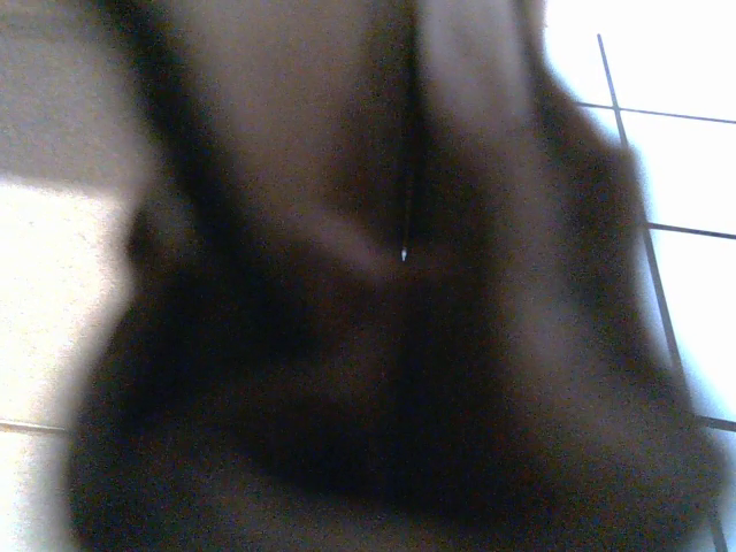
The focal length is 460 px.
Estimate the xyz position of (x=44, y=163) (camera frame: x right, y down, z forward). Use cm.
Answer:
(-17.7, -6.4, 24.5)

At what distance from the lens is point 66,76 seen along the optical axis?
29.5 centimetres

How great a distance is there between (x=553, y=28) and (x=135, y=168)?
0.32 m

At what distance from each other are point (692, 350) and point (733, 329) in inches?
0.92

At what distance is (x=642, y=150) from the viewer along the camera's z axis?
0.26 metres

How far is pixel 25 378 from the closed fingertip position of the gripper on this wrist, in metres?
0.16

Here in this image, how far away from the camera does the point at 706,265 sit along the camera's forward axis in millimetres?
211

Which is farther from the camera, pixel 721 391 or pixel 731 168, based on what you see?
pixel 731 168

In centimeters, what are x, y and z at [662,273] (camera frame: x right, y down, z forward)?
(13.6, -0.4, 20.8)

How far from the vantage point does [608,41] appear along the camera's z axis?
0.33 metres

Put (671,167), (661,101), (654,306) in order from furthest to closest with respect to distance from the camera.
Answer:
(661,101)
(671,167)
(654,306)

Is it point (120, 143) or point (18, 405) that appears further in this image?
point (120, 143)

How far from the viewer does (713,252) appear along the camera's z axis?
0.21 metres

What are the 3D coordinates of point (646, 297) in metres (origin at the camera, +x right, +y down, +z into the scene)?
(0.124, 0.007, 0.200)

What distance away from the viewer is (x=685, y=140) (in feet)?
0.87

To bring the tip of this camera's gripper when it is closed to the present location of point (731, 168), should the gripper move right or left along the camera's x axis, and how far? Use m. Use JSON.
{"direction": "right", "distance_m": 0.201}

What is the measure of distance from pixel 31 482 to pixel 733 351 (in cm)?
26.8

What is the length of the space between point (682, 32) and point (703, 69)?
0.172ft

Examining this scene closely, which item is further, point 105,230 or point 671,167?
point 671,167

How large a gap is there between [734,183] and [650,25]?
0.580 feet

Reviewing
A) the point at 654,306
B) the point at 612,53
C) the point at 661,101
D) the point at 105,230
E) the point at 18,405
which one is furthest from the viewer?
the point at 612,53

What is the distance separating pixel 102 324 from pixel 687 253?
266mm

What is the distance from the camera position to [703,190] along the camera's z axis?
24.0 cm

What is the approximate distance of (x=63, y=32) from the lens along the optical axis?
1.073 ft

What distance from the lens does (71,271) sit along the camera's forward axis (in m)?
0.20

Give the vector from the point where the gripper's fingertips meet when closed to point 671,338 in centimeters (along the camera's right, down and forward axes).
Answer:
(12.5, -1.0, 9.5)
